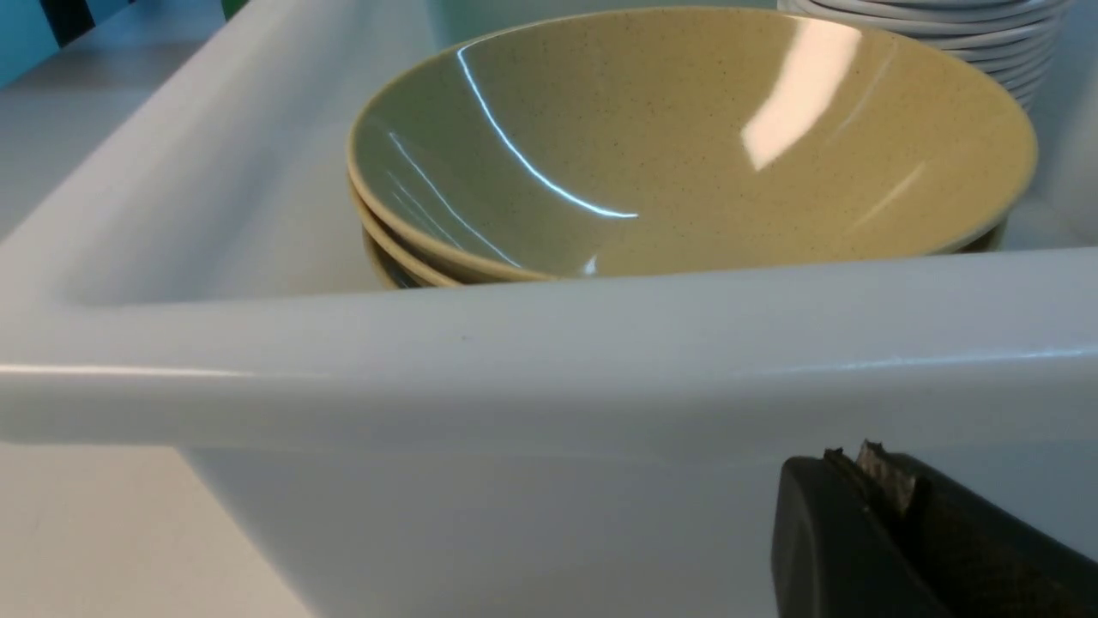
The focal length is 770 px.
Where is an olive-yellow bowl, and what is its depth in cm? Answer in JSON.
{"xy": [649, 140], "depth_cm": 35.0}
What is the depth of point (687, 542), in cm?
17.7
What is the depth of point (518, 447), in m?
0.12
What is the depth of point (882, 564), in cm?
8.2
